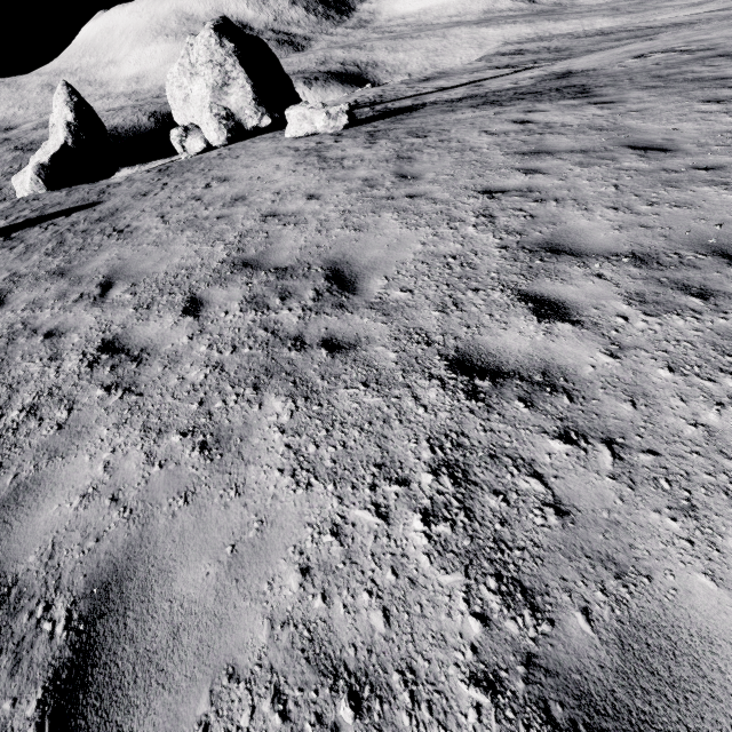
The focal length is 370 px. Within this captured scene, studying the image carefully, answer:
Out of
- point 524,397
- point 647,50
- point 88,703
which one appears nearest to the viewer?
point 88,703

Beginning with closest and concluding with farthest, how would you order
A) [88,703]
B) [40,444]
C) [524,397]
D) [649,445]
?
[88,703], [649,445], [524,397], [40,444]

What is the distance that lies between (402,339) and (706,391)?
224 centimetres

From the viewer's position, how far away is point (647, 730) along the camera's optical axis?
1420 mm

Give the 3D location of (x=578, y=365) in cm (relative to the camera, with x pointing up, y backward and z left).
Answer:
(0, -283, -164)

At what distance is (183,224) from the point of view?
784cm

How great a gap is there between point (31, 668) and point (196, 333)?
301cm

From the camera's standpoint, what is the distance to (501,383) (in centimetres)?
283

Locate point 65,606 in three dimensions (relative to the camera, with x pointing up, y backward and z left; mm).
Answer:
(-1424, -2164, 1775)

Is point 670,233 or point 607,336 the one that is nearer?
point 607,336

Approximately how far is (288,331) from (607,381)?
291 centimetres

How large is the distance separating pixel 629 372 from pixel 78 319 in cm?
645

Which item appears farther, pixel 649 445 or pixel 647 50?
pixel 647 50

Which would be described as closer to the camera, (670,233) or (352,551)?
(352,551)

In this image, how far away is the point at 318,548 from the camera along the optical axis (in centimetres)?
215

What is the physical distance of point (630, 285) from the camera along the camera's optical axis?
3441mm

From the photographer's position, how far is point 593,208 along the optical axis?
15.5 ft

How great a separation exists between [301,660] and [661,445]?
2.37 meters

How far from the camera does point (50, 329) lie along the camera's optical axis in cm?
500

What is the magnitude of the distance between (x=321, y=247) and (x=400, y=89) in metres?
43.7

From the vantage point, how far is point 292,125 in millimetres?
15281

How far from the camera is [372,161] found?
8984 millimetres

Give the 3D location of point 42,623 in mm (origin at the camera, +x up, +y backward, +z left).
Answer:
(-1491, -2115, 1867)
